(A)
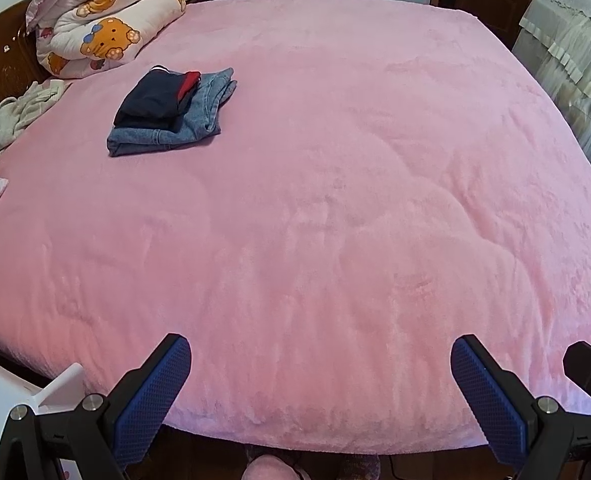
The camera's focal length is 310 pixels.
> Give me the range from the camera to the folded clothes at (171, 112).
21.8 inches
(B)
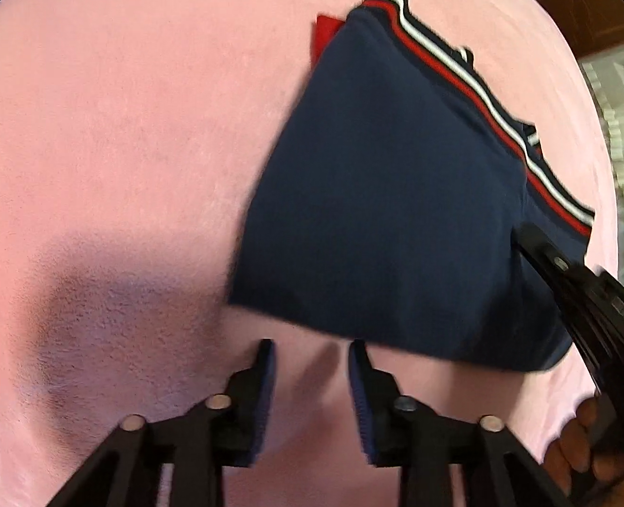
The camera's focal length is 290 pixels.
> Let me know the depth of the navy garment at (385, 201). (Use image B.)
4.7 inches
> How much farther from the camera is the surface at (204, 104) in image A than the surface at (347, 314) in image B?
18.8 inches
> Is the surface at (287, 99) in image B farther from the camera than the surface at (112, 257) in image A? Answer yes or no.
no
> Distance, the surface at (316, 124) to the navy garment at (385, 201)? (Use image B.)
1.7 inches
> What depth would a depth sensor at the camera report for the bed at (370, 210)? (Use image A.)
18.5 inches
